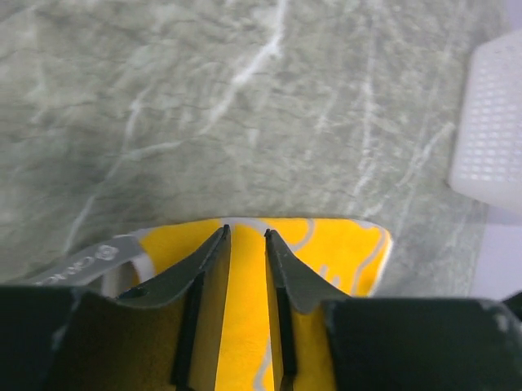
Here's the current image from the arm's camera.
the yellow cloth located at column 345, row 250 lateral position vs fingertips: Right 0.08 meters.
